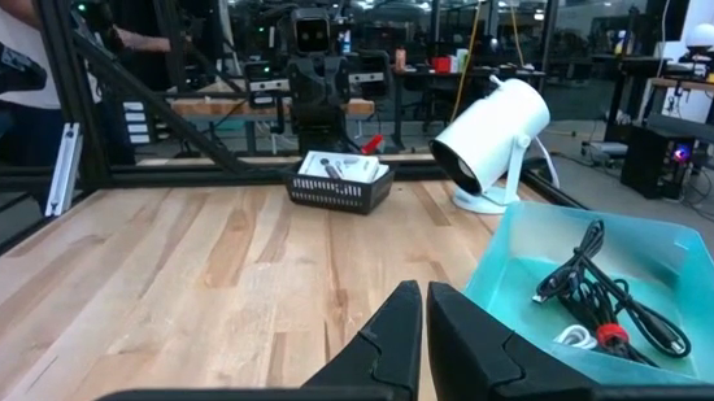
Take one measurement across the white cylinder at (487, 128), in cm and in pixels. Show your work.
True span ≈ 8.6 cm
Edges: (467, 108), (511, 152)
Span in the image = √((511 - 467)² + (152 - 108)²) = 62 px
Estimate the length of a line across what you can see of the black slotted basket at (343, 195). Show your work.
True span ≈ 15.5 cm
Edges: (285, 187), (389, 191)
Span in the image = √((389 - 285)² + (191 - 187)²) = 104 px
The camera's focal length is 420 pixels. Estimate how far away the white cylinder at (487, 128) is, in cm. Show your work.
Distance = focal length · true span / span in the image = 420 · 8.6 / 62 = 58.3 cm
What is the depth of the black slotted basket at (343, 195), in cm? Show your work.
Distance = focal length · true span / span in the image = 420 · 15.5 / 104 = 62.6 cm
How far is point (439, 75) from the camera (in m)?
3.76
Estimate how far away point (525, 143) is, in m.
0.59
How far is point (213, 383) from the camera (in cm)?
31.2
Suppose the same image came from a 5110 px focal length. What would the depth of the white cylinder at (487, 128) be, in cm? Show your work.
Distance = focal length · true span / span in the image = 5110 · 8.6 / 62 = 708.8 cm
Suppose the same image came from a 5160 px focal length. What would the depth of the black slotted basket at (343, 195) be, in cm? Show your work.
Distance = focal length · true span / span in the image = 5160 · 15.5 / 104 = 769.0 cm
